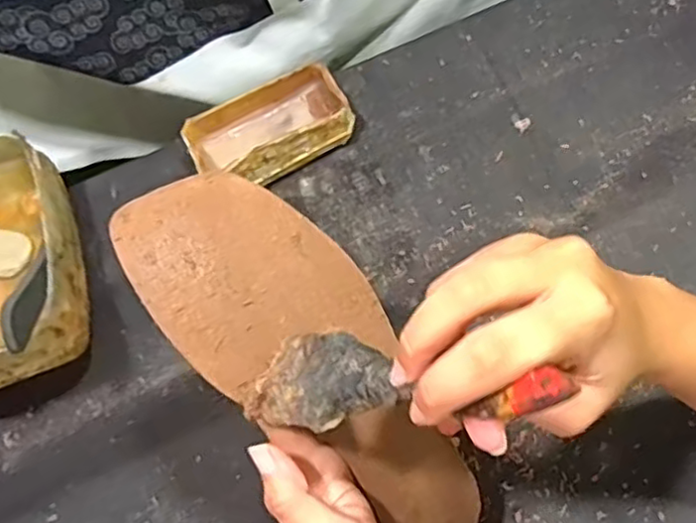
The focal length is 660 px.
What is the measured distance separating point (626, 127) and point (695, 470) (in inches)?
11.45

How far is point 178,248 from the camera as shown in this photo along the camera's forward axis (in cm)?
31.5

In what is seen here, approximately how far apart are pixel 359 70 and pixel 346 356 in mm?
388

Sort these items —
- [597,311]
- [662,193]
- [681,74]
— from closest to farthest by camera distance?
1. [597,311]
2. [662,193]
3. [681,74]

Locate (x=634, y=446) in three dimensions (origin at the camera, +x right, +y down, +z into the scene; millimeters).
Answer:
(191, 124, 417)

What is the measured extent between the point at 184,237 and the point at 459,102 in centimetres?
31.5

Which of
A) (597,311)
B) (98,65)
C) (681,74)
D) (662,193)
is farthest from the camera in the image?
(98,65)

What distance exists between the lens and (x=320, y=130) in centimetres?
53.5

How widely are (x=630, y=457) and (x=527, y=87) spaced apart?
31.0 cm

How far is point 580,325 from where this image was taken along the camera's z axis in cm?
20.7

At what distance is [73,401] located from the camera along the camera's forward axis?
57.1 centimetres

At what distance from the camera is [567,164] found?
21.09 inches

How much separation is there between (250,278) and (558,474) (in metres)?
0.250

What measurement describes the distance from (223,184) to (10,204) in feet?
1.126

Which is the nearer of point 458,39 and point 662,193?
point 662,193

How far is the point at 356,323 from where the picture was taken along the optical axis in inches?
13.49

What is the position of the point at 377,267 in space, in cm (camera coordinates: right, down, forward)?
(2.8, 0.4, 54.7)

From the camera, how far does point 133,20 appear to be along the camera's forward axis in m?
0.659

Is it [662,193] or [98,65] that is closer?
[662,193]

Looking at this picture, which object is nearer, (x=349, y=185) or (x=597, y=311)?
(x=597, y=311)

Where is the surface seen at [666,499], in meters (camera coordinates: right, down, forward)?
(0.207, 0.155, 0.402)

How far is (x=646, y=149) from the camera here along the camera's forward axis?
0.530 meters

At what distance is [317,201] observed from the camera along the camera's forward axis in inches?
21.94
